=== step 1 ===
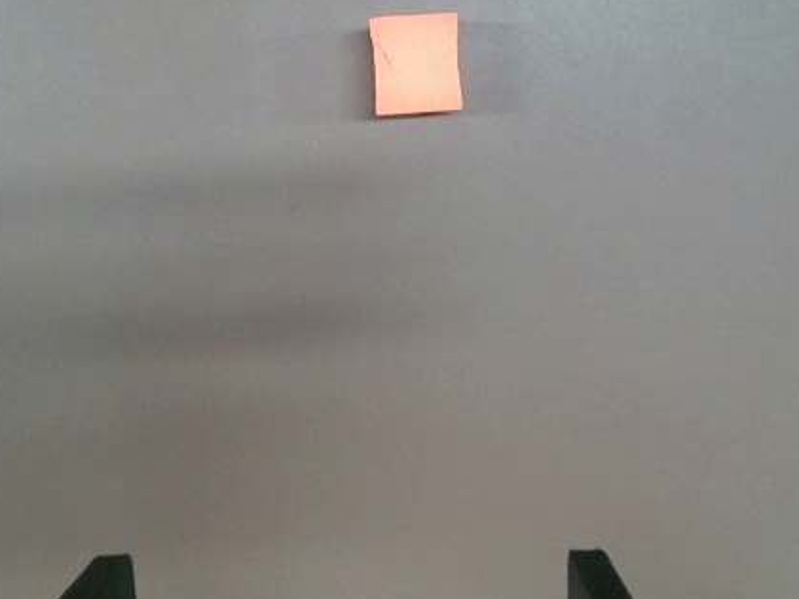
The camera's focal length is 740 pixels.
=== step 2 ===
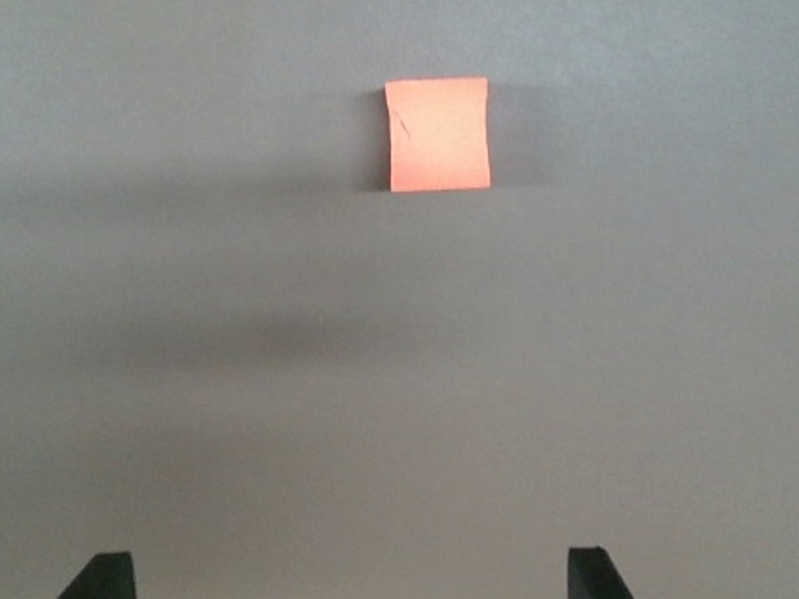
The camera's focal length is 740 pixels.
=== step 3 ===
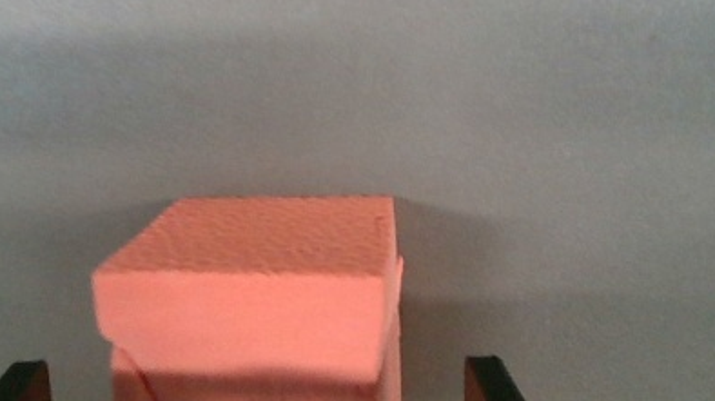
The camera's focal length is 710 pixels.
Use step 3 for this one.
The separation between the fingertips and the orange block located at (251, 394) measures 1.2 inches.
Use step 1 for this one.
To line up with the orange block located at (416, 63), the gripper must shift right.
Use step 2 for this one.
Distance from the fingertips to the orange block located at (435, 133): 12.3 inches.
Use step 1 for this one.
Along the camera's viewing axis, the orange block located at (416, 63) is 19.8 inches out.
